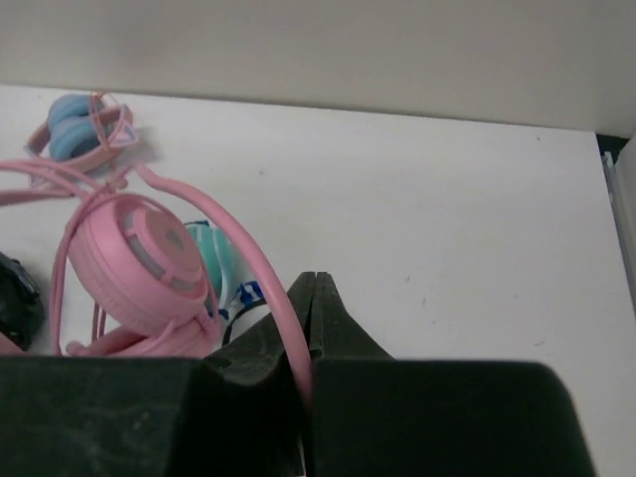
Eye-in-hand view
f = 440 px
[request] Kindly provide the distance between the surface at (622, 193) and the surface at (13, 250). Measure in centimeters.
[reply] The distance separating the surface at (622, 193) and the surface at (13, 250) is roughly 91.3 cm.
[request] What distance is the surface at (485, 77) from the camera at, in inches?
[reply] In camera coordinates, the surface at (485, 77) has a depth of 25.0 in.
